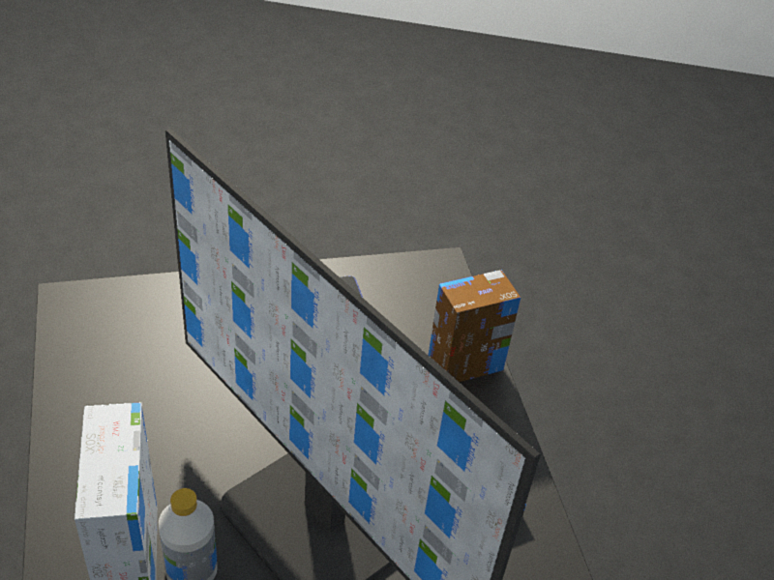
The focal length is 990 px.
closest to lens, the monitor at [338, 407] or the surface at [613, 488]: the monitor at [338, 407]
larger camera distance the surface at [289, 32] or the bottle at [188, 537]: the surface at [289, 32]
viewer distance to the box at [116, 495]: 106.3 cm
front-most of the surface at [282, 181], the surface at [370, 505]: the surface at [370, 505]
